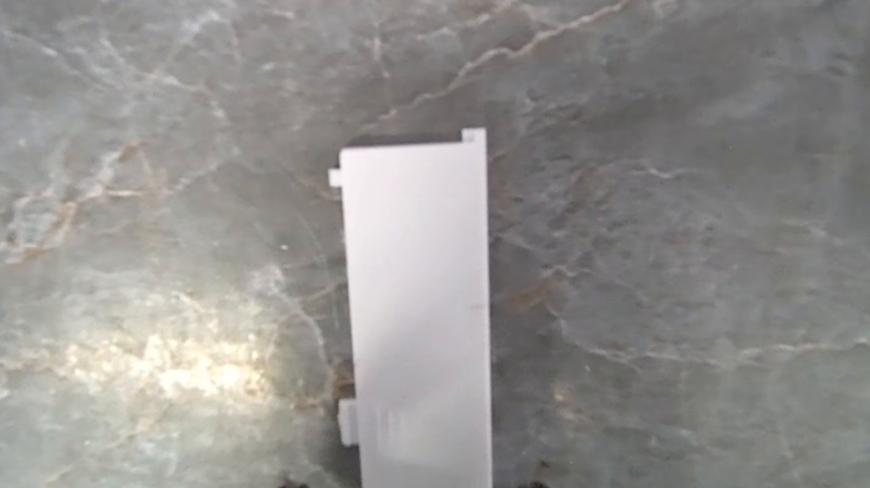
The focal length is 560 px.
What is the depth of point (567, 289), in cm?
10.1
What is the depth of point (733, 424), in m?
0.106
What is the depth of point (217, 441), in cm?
10.7
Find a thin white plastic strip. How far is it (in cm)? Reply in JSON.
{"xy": [411, 187], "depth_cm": 9.3}
